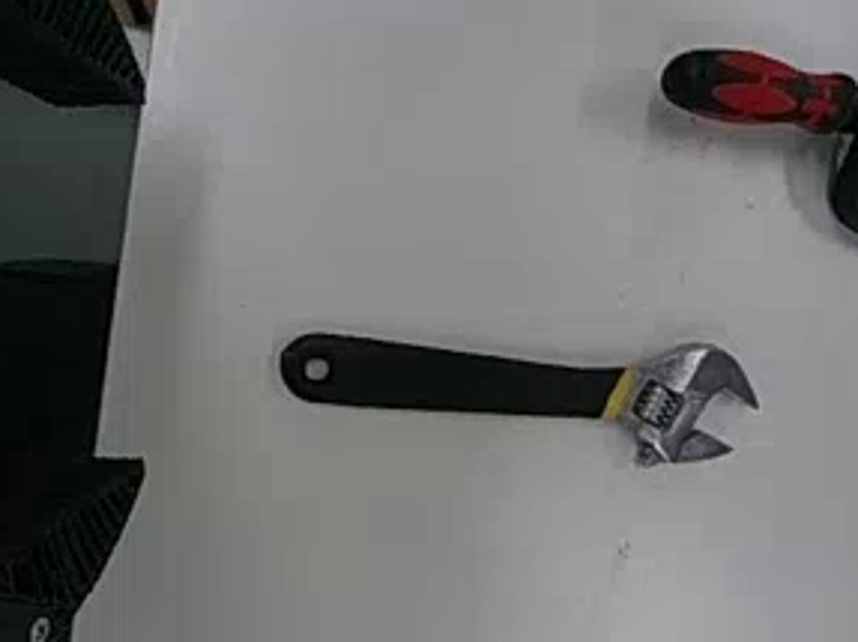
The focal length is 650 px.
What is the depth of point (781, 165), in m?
0.276
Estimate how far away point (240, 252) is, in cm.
23.5
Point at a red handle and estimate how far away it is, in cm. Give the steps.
Pixel: (733, 85)
Edges: (661, 77), (855, 99)
Apparent span = sqrt((855 - 661)**2 + (99 - 77)**2) = 195 px
True span ~ 7.6 cm
Depth = focal length * true span / apparent span = 650 * 7.6 / 195 = 25.3 cm
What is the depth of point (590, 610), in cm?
27.1
